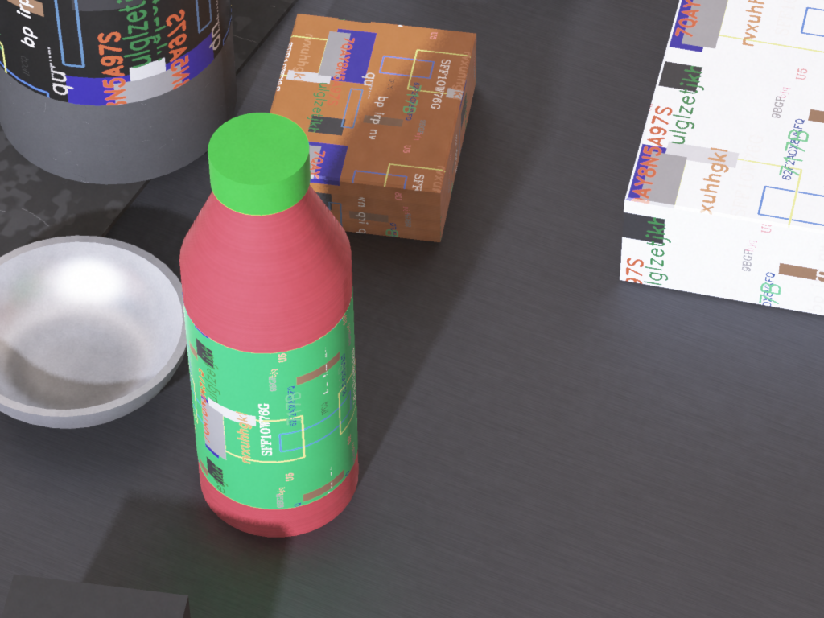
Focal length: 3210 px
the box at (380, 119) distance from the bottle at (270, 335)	183 millimeters
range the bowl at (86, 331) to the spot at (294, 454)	118 millimeters
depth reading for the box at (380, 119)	1140 millimeters
